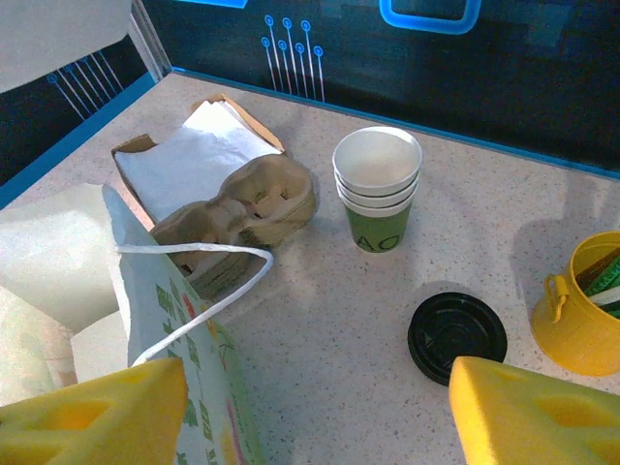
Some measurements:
If the gripper moved sideways into the yellow cup, which side of the gripper, right or left, would lead into the contact, as the camera sees it? Answer: Right.
Would it be wrong to say the yellow cup is in the right half of the picture? Answer: No.
